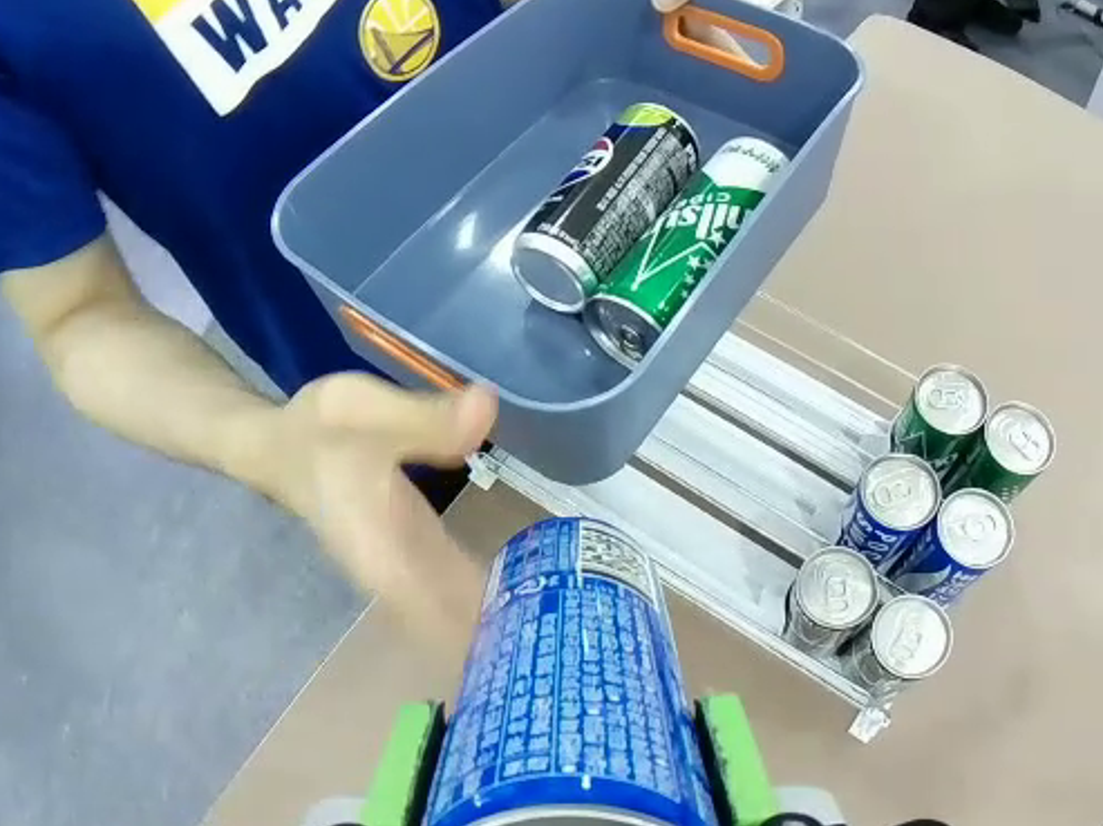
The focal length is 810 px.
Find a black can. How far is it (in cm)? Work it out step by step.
Position in the image: (605, 166)
Edges: (569, 175), (641, 236)
Span in pixels = sqrt((641 - 569)^2 + (236 - 175)^2) = 94 px
True span ≈ 5.0 cm
Depth = focal length * true span / span in pixels = 810 * 5.0 / 94 = 43.1 cm
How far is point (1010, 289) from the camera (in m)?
0.663
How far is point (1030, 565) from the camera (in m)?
0.578
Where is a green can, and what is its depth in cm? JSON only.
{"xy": [694, 213], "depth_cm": 39.0}
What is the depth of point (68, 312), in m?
0.403
